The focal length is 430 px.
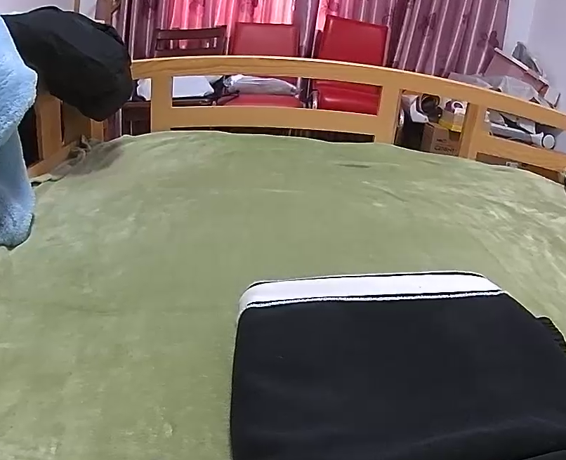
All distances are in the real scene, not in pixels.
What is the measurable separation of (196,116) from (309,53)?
52.72 inches

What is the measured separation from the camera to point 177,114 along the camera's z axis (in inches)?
48.75

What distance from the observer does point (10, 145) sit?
2.217 ft

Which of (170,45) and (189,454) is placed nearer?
(189,454)

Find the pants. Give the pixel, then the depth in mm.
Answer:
(403, 395), 323 mm

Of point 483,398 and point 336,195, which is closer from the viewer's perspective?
point 483,398

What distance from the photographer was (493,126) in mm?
1995

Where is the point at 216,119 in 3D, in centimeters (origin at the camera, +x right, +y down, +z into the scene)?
(-19.9, -33.3, 125.4)

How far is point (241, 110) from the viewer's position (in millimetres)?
1243

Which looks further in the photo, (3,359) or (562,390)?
(3,359)

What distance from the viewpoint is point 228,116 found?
1251mm

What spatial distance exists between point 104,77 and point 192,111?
1.253 ft

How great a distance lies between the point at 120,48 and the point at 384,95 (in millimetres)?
726

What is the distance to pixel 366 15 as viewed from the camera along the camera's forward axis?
2.31 meters

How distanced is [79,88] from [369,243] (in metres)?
0.72

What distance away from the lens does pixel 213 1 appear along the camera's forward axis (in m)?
2.27

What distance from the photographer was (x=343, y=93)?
2.17m

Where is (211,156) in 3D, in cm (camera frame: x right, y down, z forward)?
(-18.1, -19.0, 107.7)

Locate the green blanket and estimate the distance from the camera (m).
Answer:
(73,367), 0.395 m
